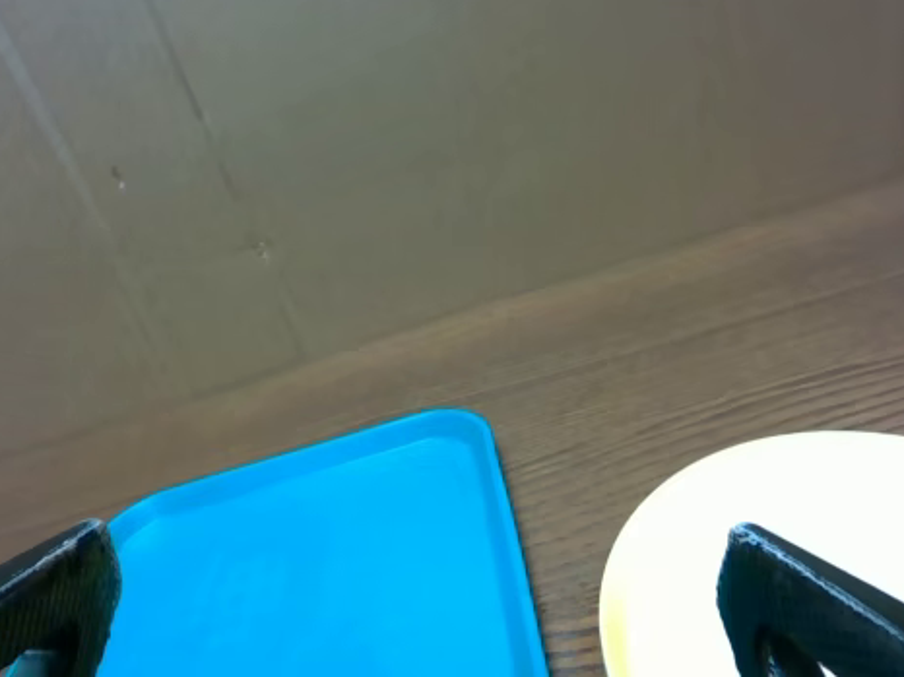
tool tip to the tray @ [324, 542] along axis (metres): 0.227
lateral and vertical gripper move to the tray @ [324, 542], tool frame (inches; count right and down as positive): [-2.3, 8.4]
